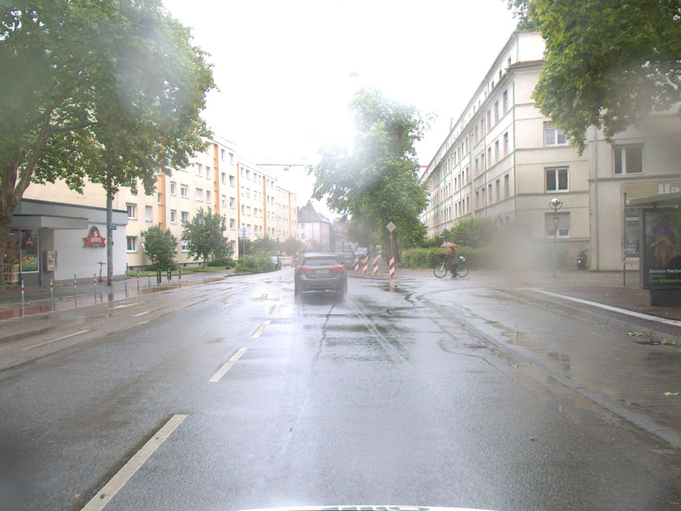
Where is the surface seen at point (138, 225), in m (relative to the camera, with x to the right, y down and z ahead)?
(-18.04, -2.52, 61.49)

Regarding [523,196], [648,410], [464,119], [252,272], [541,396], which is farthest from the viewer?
[464,119]

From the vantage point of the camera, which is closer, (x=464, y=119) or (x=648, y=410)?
(x=648, y=410)

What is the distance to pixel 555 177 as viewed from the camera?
47281 mm

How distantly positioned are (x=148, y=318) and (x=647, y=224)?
1227cm

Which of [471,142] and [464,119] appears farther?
[464,119]

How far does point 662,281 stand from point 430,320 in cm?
2367

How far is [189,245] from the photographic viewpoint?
7018 cm

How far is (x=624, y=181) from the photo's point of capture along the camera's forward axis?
37.1 m

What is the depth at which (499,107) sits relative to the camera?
177ft

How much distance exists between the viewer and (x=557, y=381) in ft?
28.6

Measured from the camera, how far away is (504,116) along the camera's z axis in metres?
51.8

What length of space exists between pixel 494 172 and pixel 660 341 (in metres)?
45.7

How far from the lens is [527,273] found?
36.7 m

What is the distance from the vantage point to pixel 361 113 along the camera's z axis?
6314 centimetres

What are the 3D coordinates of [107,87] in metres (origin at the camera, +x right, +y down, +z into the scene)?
(-7.53, -5.16, 22.19)

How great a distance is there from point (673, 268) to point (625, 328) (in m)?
3.78

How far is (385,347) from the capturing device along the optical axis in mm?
37198

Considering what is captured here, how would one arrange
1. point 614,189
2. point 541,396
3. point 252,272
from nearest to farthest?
1. point 541,396
2. point 614,189
3. point 252,272

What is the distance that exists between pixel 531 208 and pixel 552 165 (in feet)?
10.1

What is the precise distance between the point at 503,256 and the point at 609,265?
6.08 metres

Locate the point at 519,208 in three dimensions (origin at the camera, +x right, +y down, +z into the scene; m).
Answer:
(12.48, -3.14, 48.09)

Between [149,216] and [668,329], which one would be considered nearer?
[668,329]
